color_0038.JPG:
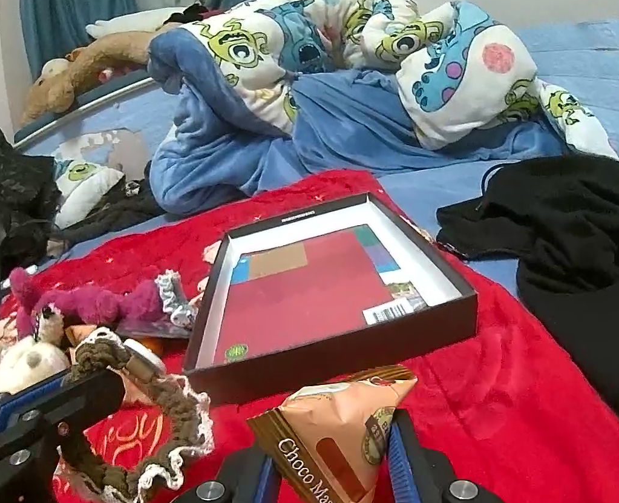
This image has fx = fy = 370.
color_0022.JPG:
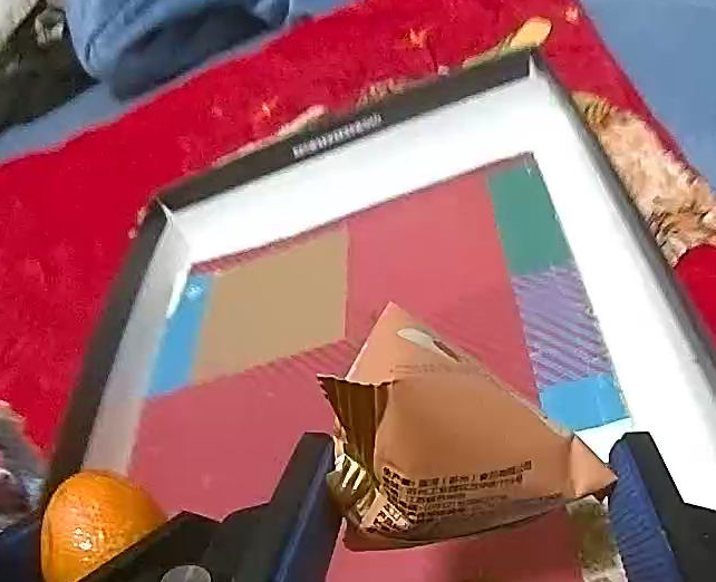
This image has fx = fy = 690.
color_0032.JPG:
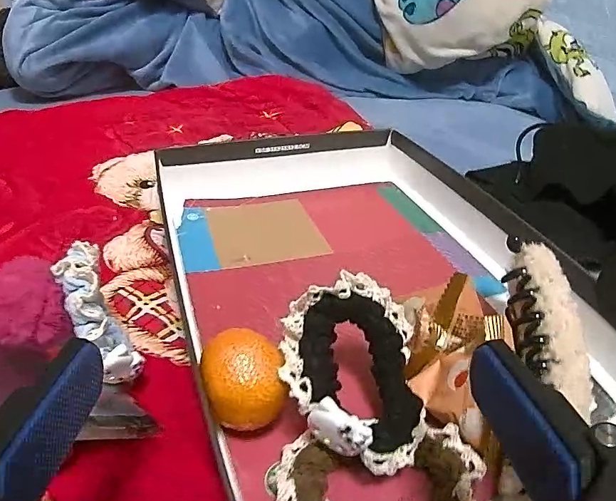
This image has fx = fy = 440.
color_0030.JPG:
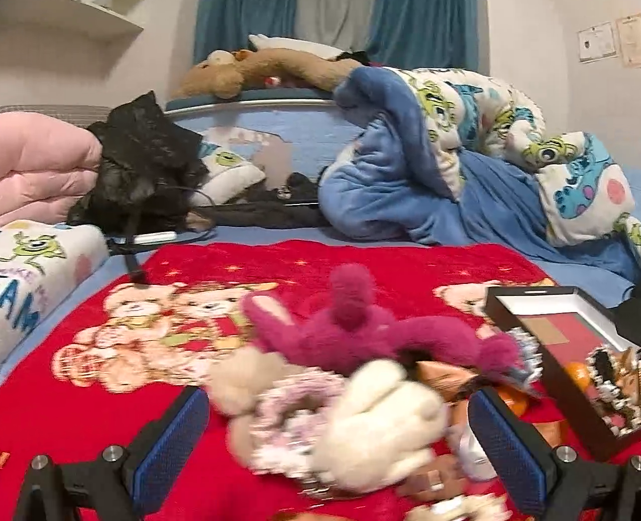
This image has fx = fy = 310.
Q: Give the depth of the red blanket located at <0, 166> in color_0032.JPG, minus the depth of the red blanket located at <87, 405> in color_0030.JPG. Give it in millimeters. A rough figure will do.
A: 147 mm
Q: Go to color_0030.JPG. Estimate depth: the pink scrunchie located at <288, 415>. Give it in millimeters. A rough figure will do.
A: ~200 mm
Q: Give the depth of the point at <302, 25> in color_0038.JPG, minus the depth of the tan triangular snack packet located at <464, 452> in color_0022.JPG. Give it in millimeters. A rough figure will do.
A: 849 mm
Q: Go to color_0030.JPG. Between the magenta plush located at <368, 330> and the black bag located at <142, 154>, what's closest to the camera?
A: The magenta plush
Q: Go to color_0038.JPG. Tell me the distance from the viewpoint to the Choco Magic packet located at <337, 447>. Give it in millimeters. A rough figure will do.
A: ~92 mm
